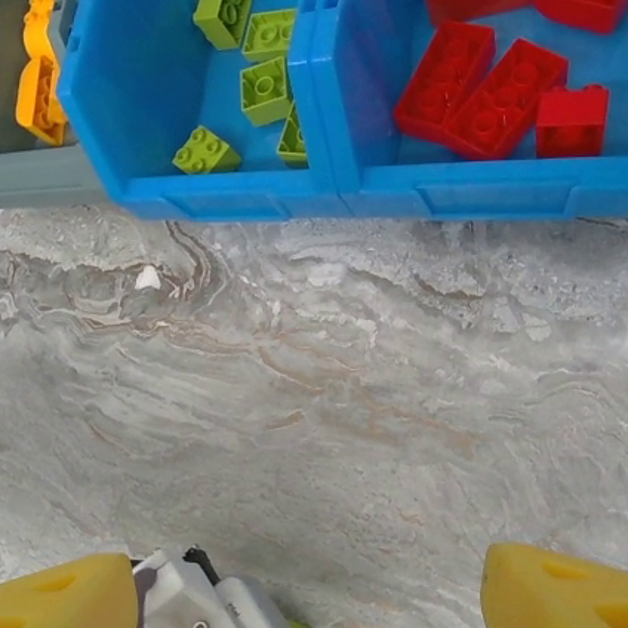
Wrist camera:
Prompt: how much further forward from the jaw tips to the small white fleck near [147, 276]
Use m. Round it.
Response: roughly 0.32 m

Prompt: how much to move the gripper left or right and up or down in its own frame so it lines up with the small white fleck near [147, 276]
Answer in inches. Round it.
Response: left 4 in / down 2 in

